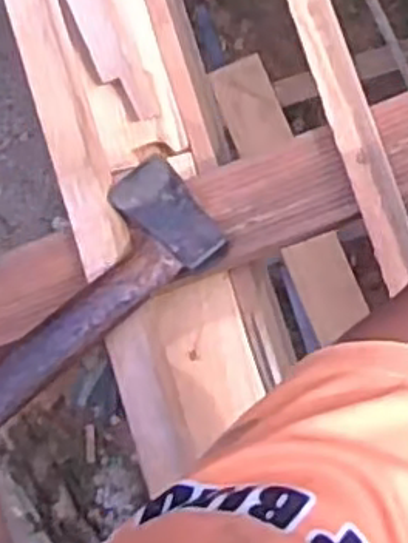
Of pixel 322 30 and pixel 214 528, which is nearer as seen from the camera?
pixel 214 528

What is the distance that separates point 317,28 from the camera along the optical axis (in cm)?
63.1

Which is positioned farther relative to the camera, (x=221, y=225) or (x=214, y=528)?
(x=221, y=225)

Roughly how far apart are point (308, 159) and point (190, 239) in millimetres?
104

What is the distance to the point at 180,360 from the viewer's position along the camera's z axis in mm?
736

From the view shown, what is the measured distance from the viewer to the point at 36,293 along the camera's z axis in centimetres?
74.4

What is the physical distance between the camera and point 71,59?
70.4 cm

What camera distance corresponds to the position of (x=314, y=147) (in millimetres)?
661

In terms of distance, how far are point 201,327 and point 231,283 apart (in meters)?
0.043

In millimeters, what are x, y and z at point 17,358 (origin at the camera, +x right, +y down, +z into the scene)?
(-127, 59, 646)

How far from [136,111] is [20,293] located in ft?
0.569

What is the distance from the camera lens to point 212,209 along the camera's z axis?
67.1cm

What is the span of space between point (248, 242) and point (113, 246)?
0.327ft

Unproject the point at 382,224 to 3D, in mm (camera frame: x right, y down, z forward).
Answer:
(122, -32, 614)

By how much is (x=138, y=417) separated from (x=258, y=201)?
0.583ft

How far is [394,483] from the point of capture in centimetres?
29.1

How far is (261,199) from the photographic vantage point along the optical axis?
0.666 m

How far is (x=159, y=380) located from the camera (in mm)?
670

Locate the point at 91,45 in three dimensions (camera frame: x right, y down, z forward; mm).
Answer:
(-91, -184, 740)
